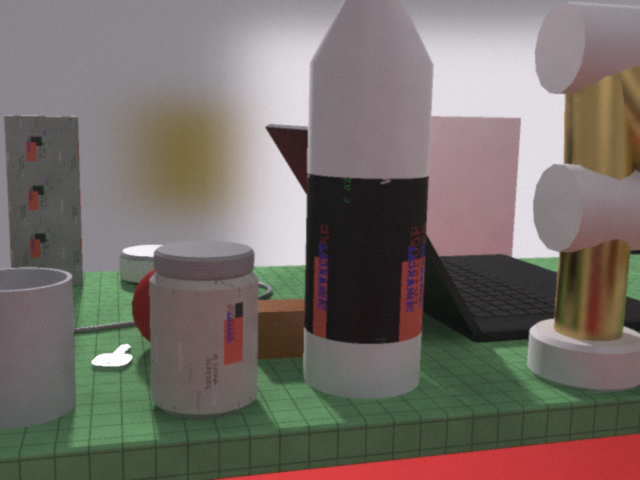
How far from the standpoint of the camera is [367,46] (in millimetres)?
487

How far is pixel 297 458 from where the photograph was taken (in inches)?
18.64

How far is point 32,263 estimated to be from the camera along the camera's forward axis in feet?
2.680

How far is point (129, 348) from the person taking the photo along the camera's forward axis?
61.4 centimetres

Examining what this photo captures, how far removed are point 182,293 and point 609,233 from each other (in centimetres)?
30.5

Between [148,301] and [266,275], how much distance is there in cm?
33.6

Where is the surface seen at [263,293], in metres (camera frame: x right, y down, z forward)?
(-0.063, 0.060, 0.825)

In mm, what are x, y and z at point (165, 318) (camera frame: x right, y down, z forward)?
(-98, 50, 469)

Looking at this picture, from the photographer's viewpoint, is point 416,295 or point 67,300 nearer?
point 67,300

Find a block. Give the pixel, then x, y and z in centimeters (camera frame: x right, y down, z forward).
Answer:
(281,328), at (-3.1, 7.2, 60.1)

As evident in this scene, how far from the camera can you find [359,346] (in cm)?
51.6

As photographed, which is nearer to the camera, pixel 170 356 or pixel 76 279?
pixel 170 356

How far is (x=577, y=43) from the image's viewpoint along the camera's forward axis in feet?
1.712

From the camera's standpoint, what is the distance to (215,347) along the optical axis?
46.8 cm

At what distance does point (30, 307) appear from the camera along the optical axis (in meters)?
0.453

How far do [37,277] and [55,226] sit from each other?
32.4 centimetres

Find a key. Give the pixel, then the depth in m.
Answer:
(113, 360), 0.579 m

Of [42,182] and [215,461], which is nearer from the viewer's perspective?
[215,461]

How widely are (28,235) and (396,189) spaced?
484 millimetres
